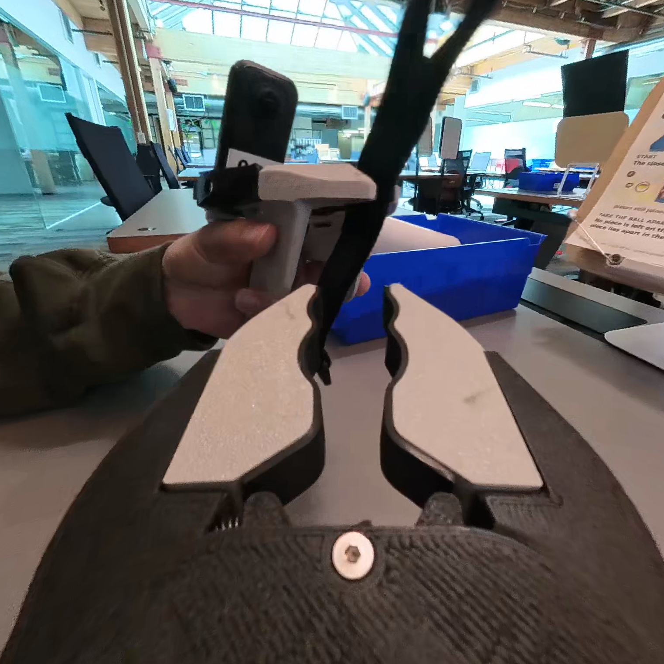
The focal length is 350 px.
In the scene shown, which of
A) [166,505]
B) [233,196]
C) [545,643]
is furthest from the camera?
[233,196]

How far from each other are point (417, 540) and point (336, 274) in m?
0.11

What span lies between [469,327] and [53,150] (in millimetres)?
6408

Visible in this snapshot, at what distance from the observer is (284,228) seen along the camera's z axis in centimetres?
15.5

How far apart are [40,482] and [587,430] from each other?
376mm

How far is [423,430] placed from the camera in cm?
7.3

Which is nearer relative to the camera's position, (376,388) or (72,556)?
(72,556)

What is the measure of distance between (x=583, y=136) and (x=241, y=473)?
85.58 inches

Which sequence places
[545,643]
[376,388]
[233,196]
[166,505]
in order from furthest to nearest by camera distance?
[376,388]
[233,196]
[166,505]
[545,643]

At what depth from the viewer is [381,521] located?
204 millimetres

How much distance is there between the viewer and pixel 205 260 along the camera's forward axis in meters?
0.20

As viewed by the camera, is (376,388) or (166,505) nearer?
(166,505)

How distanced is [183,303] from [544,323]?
0.42m

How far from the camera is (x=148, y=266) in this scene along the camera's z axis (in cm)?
24.4

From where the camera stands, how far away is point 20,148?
14.015 ft

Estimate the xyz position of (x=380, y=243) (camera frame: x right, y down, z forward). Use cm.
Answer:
(7.0, -12.6, 48.3)

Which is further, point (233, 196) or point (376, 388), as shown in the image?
point (376, 388)

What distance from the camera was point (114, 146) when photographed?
122.6 cm

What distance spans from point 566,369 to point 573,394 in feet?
0.15

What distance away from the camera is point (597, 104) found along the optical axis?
1467mm

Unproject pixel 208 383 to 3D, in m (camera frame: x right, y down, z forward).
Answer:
(-0.029, 0.012, 0.086)

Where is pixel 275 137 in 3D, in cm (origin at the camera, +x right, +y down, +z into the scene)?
(-3.8, -13.4, 23.5)

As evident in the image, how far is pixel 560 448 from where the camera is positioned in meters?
0.07
